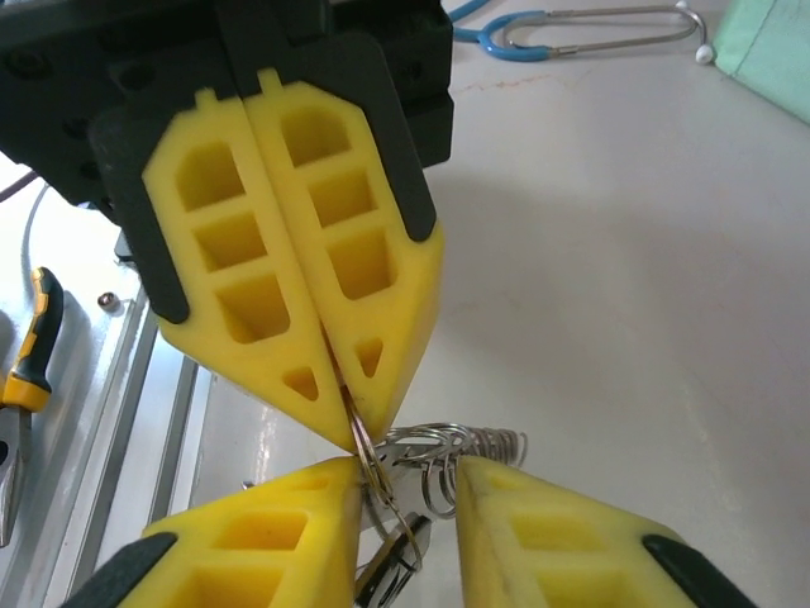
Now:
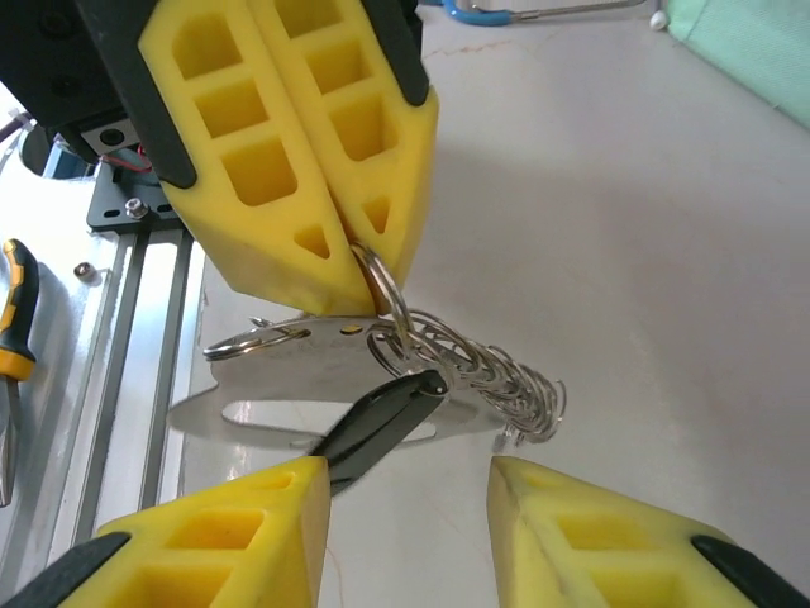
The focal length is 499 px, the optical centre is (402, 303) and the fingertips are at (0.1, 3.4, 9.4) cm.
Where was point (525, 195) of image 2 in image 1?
[562, 232]
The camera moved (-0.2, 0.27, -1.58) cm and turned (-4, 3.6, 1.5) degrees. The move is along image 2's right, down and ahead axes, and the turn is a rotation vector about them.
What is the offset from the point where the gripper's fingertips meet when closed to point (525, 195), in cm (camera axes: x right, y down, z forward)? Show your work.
Same point in image 1: (562, 232)
Lens distortion: small
Corrected for the turn = (562, 232) rotated by (4, -3.6, -1.5) degrees = (527, 194)
Parallax in x = 527 − 525 = 2 px, too small to triangulate
Estimated depth ≈ 32.5 cm
Right of the camera = (x − centre x) × depth / focal length = (525 − 402) × 32.5 / 499 = 8.0 cm
Down from the camera = (y − centre y) × depth / focal length = (195 − 303) × 32.5 / 499 = -7.0 cm
From the fingertips = (right, down, depth) − fingertips = (8.0, -7.0, 32.5) − (0.1, 3.4, 9.4) = (7.9, -10.4, 23.1) cm
Between the fingers? no
